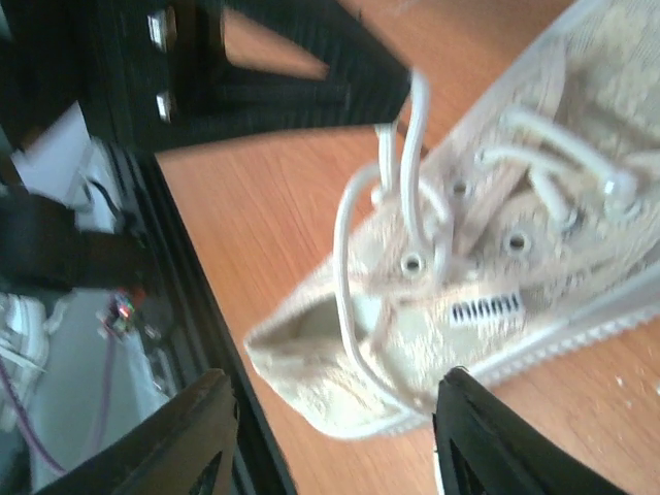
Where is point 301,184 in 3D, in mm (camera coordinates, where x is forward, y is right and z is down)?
(282, -20, -44)

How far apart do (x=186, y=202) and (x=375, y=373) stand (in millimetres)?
293

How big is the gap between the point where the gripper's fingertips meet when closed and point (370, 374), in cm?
6.0

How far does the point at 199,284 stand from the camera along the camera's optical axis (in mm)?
358

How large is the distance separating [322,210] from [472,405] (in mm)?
203

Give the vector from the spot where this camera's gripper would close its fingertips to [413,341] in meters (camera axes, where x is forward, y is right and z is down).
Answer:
(0.052, 0.029, 0.001)

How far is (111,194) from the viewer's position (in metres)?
0.525

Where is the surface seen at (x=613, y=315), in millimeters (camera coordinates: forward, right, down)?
(131, 92, 22)

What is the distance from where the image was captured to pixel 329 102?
113 mm

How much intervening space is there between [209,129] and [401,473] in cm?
18.9

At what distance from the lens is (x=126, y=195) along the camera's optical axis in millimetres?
492

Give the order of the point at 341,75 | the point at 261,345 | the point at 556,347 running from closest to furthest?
the point at 341,75
the point at 556,347
the point at 261,345

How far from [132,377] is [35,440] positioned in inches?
13.84

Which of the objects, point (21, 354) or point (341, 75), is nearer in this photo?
point (341, 75)

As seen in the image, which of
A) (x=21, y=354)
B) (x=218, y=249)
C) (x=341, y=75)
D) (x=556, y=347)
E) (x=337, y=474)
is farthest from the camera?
(x=21, y=354)

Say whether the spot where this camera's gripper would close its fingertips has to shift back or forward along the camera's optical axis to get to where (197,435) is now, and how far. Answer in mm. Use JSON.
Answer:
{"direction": "back", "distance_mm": 22}

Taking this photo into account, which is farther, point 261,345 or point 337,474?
point 337,474

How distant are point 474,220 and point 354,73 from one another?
0.215ft

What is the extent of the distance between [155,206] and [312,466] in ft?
1.032

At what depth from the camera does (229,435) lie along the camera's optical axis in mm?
92

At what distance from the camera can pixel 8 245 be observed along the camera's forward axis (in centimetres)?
32.0

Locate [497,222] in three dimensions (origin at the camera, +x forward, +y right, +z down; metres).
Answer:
(0.136, 0.056, -0.008)

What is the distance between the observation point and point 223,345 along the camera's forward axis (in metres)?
0.323

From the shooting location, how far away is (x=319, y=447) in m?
0.244

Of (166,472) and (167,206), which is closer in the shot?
(166,472)

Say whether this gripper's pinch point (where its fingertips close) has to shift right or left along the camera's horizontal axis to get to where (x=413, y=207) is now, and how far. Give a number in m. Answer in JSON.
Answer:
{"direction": "right", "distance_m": 0.027}

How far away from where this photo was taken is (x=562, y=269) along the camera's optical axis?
127mm
